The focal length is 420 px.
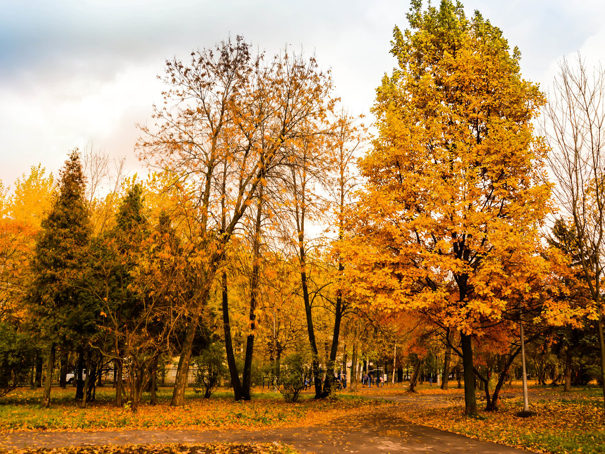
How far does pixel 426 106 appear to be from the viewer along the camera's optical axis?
14748mm

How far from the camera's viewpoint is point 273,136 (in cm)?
1503

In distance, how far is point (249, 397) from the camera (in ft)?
59.8

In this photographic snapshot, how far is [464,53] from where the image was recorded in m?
13.5

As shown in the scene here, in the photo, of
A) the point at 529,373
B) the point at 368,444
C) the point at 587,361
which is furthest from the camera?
the point at 529,373

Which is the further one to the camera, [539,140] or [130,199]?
[130,199]

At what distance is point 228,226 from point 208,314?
392 centimetres

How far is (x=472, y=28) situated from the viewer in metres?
15.4

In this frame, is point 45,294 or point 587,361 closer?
point 45,294

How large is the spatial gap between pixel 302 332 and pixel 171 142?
20.3m

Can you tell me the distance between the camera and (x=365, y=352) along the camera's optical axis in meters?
30.2

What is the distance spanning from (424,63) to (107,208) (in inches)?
763

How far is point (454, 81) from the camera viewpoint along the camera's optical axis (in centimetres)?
1394

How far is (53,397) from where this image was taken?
17961mm

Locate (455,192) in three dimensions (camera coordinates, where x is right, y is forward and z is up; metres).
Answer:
(4.53, 12.54, 1.04)

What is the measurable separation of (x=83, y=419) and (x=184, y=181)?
7869 millimetres

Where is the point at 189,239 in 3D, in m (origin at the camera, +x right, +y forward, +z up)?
(-3.73, 13.85, -0.42)

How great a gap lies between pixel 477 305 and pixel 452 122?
6.40 meters

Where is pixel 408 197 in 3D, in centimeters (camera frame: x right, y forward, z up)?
(343, 1362, 95)

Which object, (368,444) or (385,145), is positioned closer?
(368,444)

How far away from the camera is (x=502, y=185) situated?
43.7ft

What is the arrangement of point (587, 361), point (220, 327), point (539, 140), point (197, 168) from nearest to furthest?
point (539, 140) < point (197, 168) < point (220, 327) < point (587, 361)

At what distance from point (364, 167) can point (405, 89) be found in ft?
11.0
